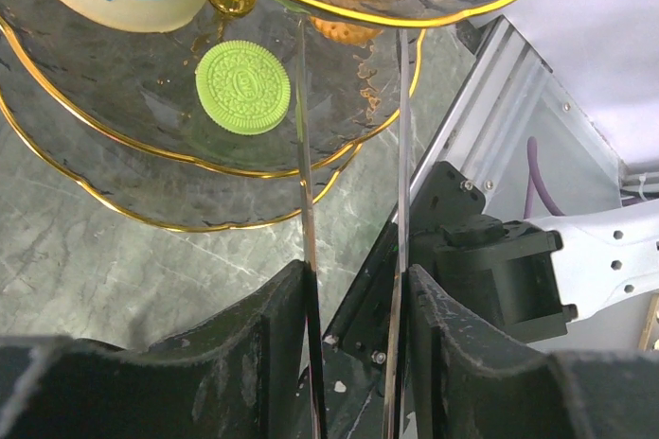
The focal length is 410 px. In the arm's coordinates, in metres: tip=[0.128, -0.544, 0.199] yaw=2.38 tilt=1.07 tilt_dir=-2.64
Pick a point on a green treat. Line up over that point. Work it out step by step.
Green treat: pixel (240, 74)
Spot straight below the gripper: (247, 267)
Gap right in the image ≈ -0.035 m
Gap up in the image ≈ 0.093 m
Image right, in the arm's axes = (cos(yaw), sin(yaw)) = (cos(2.38), sin(2.38)) = (-0.724, 0.690)
Image up, in the arm's axes = (-sin(yaw), cos(yaw)) = (-0.690, -0.724)
Move = gap right × image right + gap up × image up = -0.035 × (-0.724, 0.690) + 0.093 × (-0.690, -0.724) = (-0.039, -0.091) m
New position = tip + move = (0.128, -0.544) + (-0.039, -0.091) = (0.089, -0.635) m
Length of the move = √((-0.039)² + (-0.091)²) = 0.099 m
Lined up before moving (within 0.02 m)? 0.099 ≥ 0.02, so no
